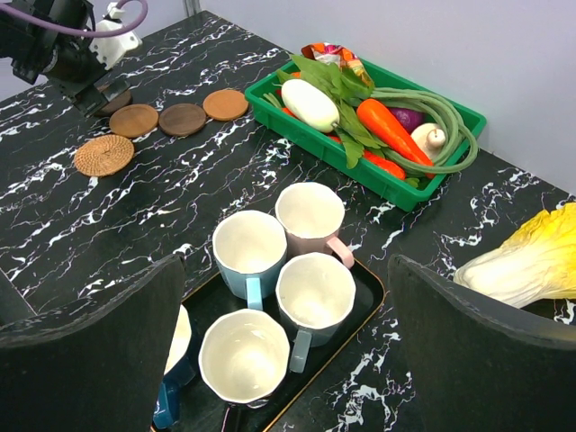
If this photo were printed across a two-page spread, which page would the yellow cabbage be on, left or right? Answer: Right
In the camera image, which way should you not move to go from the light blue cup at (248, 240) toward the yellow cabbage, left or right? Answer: Left
